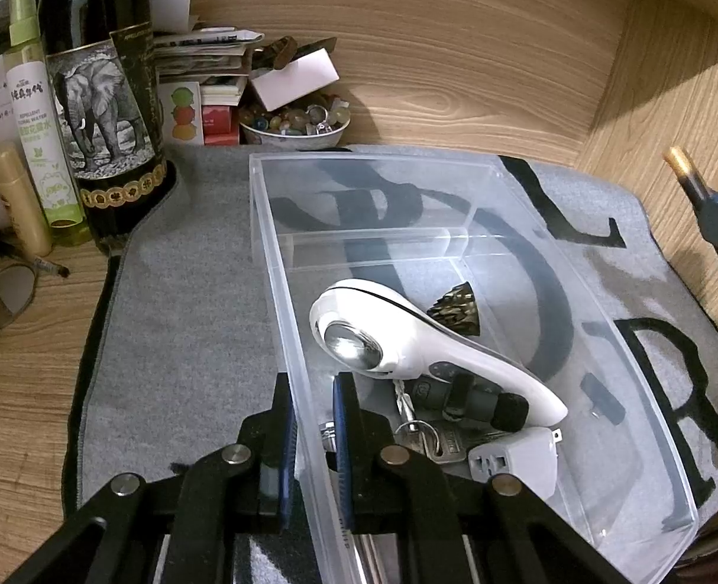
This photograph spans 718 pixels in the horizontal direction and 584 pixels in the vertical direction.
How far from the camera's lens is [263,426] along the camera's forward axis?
8.9 cm

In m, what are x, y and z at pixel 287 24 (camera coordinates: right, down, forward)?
(-0.064, -0.270, 0.289)

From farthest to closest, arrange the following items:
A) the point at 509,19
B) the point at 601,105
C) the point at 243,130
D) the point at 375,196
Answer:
the point at 601,105
the point at 509,19
the point at 243,130
the point at 375,196

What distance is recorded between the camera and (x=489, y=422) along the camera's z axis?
16.2cm

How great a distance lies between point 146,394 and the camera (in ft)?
0.521

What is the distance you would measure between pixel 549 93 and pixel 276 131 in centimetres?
39.0

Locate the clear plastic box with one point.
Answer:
(435,194)

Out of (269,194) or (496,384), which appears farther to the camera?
(269,194)

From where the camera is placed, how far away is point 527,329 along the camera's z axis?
0.226 metres

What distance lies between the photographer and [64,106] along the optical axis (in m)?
0.132

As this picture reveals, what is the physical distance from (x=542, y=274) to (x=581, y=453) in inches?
4.44

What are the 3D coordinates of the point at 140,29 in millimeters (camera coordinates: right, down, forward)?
(-114, -146, 133)

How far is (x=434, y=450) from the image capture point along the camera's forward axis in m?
0.163

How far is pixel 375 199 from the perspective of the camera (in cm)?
22.2

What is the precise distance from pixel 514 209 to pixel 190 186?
0.760ft

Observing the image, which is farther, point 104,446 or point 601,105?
point 601,105

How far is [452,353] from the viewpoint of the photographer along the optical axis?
0.170 meters

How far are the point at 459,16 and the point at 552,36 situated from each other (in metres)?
0.146
